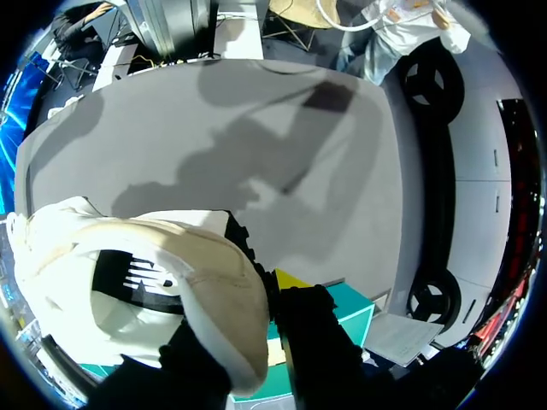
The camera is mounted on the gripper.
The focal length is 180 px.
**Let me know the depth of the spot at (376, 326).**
523 millimeters.

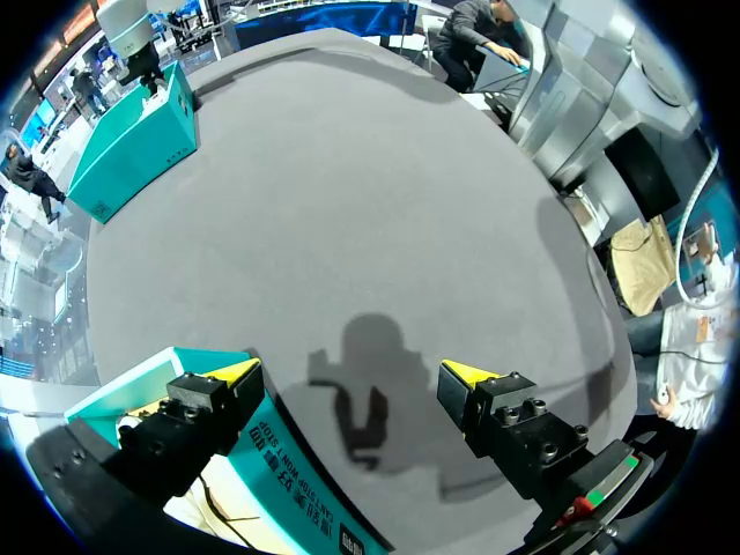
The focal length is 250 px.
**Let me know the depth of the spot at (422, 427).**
248 millimeters.

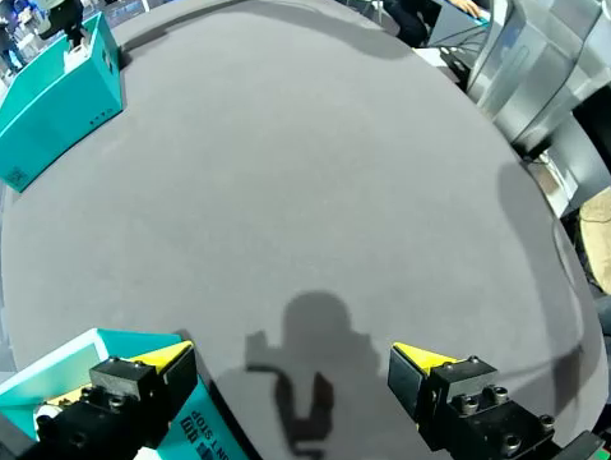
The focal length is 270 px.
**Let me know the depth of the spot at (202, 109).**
375 millimeters.

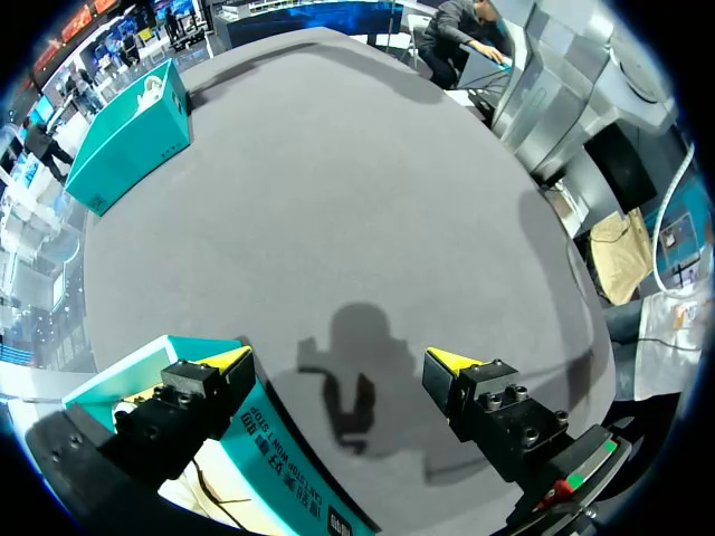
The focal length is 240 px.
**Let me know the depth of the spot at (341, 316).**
281 millimeters.

